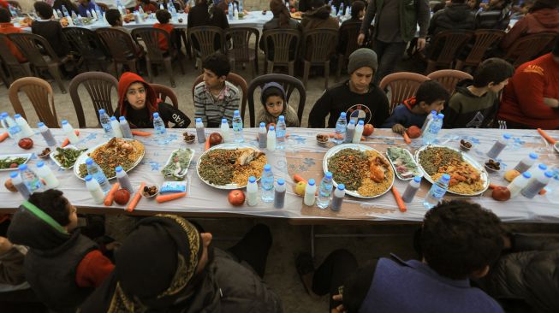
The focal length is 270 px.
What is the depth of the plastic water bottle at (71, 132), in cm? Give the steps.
Edges: (64, 119), (75, 143)
Physical size ~ 24.4 cm
Size in pixels = sqrt((75 - 64)**2 + (143 - 119)**2) = 26 px
Distance = focal length * physical size / size in pixels = 270 * 24.4 / 26 = 253.4 cm
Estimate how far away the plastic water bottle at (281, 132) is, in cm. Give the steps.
Edges: (280, 115), (281, 149)
Physical size ~ 32.0 cm
Size in pixels = sqrt((281 - 280)**2 + (149 - 115)**2) = 34 px
Distance = focal length * physical size / size in pixels = 270 * 32.0 / 34 = 254.1 cm
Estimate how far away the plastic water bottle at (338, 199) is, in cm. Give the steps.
Edges: (341, 183), (333, 211)
Physical size ~ 19.9 cm
Size in pixels = sqrt((341 - 333)**2 + (211 - 183)**2) = 29 px
Distance = focal length * physical size / size in pixels = 270 * 19.9 / 29 = 185.3 cm
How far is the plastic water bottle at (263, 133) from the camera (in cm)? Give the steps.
Edges: (263, 122), (262, 148)
Physical size ~ 24.2 cm
Size in pixels = sqrt((263 - 262)**2 + (148 - 122)**2) = 26 px
Distance = focal length * physical size / size in pixels = 270 * 24.2 / 26 = 251.3 cm
